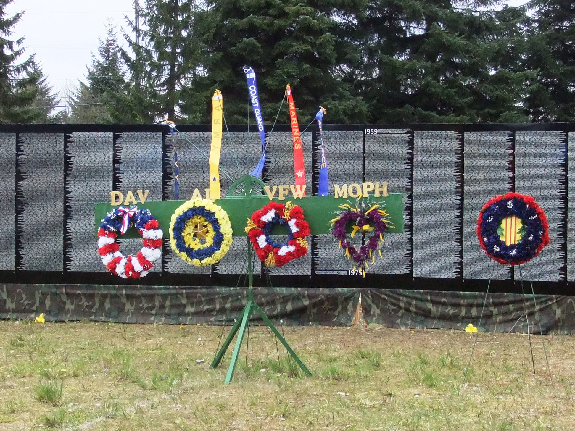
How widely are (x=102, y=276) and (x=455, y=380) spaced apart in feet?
16.9

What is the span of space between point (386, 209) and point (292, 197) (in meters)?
0.84

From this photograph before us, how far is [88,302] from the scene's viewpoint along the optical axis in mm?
10854

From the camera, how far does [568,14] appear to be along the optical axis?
22.8 m

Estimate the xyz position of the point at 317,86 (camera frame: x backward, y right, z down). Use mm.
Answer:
(-19127, 669, -2859)

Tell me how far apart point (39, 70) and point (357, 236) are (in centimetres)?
1665

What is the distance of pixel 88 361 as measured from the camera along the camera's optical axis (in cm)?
824

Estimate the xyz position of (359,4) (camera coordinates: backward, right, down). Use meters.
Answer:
(-19.97, 1.65, -4.86)

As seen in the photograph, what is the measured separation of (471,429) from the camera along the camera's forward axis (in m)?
5.91

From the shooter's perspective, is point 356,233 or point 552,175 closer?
point 356,233

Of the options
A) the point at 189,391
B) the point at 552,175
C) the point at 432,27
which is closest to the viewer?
the point at 189,391

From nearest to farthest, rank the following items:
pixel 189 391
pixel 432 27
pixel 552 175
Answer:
1. pixel 189 391
2. pixel 552 175
3. pixel 432 27

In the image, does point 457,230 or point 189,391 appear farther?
point 457,230

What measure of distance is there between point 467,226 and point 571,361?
2331 millimetres

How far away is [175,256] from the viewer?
10885 mm

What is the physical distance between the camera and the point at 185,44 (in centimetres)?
2098

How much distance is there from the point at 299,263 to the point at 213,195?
3.26 meters

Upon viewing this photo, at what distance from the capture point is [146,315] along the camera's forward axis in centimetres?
1082

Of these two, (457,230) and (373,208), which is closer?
(373,208)

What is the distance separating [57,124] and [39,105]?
28.0m

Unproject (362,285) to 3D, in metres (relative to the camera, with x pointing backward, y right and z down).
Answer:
(-10.74, 0.93, 0.87)

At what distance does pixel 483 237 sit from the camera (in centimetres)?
804

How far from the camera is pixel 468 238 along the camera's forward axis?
34.3 feet
